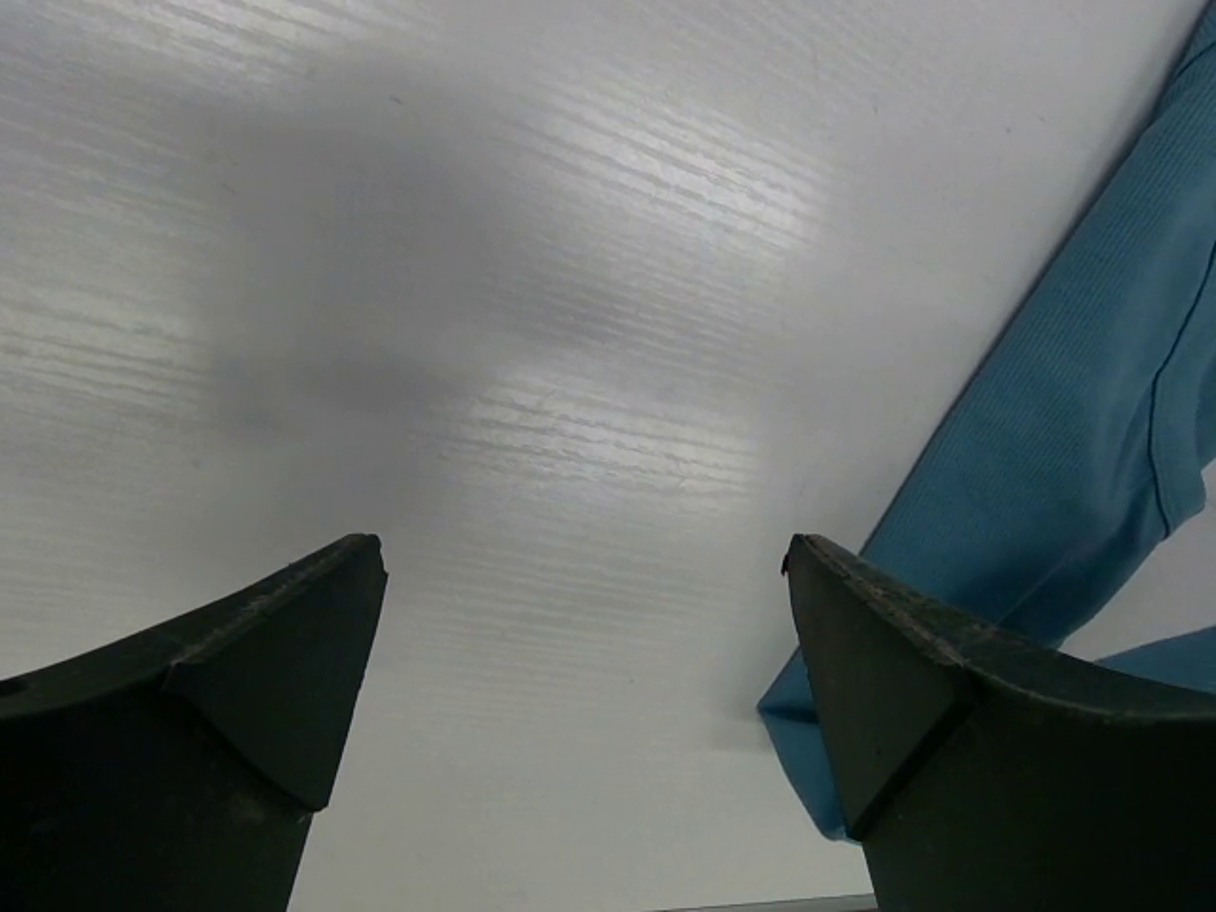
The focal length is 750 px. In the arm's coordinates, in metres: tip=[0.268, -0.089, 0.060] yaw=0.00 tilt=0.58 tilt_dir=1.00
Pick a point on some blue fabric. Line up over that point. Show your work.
Blue fabric: pixel (1057, 474)
Spot straight below the gripper: (525, 456)
Gap right in the picture ≈ 0.177 m
Gap up in the picture ≈ -0.028 m
Picture right, in the arm's axes = (cos(yaw), sin(yaw)) = (cos(0.00), sin(0.00)) = (1.000, 0.000)
Picture up, in the arm's axes = (-sin(yaw), cos(yaw)) = (0.000, 1.000)
Move = gap right × picture right + gap up × picture up = 0.177 × (1.000, 0.000) + (-0.028) × (0.000, 1.000) = (0.177, -0.028) m
Goal = tip + move = (0.268, -0.089) + (0.177, -0.028) = (0.445, -0.117) m
Length of the move = √(0.177² + (-0.028)²) = 0.179 m
Lined up to begin with (within 0.02 m)? 0.179 ≥ 0.02, so no
